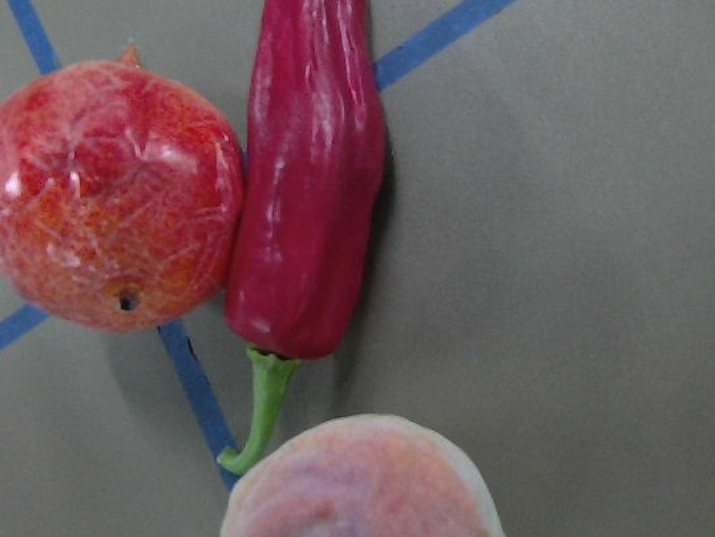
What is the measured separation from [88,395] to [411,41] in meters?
0.173

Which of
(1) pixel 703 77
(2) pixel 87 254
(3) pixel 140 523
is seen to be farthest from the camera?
(3) pixel 140 523

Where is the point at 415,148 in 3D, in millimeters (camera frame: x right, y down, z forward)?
(19, -39, 197)

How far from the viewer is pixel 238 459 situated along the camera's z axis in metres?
0.196

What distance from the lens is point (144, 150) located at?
15.4 cm

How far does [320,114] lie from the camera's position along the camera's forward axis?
17.3 centimetres

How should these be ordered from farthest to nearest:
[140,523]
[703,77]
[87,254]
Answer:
[140,523], [703,77], [87,254]

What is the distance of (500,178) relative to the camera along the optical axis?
18.9 cm

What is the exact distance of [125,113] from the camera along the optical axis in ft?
0.509

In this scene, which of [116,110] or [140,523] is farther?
[140,523]

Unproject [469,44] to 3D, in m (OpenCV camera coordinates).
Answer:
(0.036, -0.071, 0.194)

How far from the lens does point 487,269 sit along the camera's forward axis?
0.188 meters

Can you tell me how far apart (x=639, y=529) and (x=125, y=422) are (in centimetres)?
17.3

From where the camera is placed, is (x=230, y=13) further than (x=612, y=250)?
Yes

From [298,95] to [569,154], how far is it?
82 millimetres

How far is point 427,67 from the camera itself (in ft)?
0.650

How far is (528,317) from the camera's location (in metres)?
0.184

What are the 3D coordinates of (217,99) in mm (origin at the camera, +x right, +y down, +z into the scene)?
(-51, -62, 222)

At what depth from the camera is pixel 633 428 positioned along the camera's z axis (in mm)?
173

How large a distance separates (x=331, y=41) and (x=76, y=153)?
80 millimetres

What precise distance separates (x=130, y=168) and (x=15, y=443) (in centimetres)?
15.0

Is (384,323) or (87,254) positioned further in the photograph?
(384,323)

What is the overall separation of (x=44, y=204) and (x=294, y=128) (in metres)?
0.068
